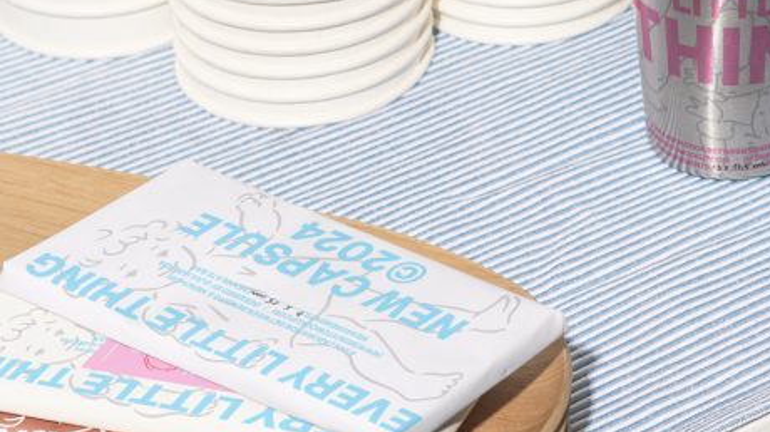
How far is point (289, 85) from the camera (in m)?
1.455
